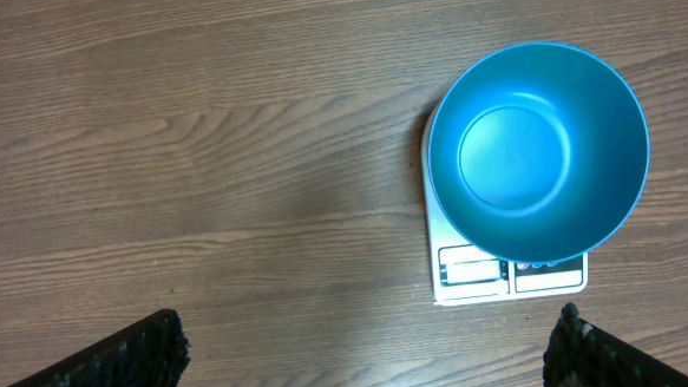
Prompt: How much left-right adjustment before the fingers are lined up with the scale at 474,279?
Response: Right 10.1cm

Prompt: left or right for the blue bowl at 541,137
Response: Right

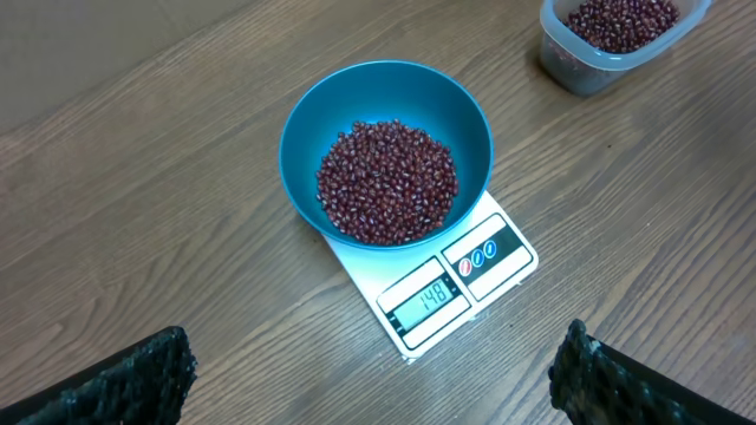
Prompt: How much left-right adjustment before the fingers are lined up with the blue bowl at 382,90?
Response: Right 0.2cm

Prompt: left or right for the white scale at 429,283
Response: Right

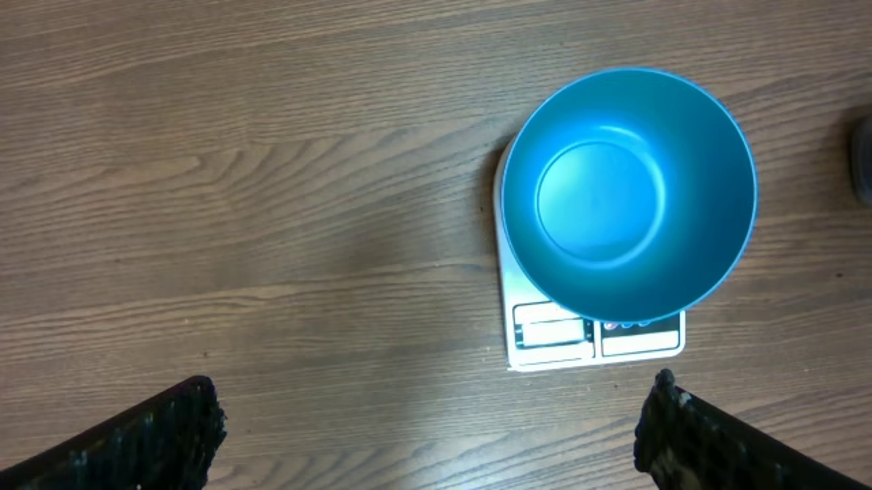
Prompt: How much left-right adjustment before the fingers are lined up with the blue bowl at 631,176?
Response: Right 15.6cm

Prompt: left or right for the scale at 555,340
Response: Right

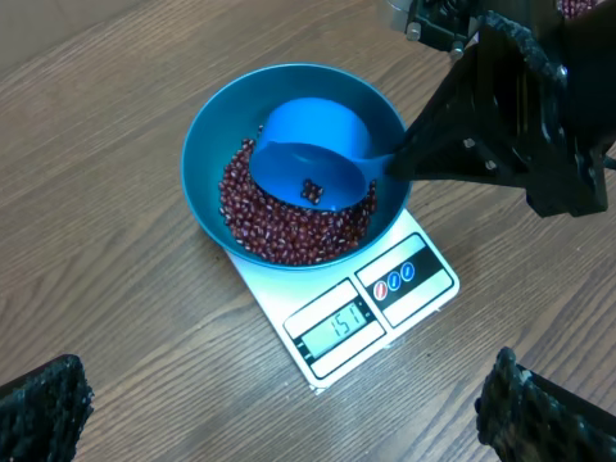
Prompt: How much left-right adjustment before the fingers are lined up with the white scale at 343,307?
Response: Right 4.3cm

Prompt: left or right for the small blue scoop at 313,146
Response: Right

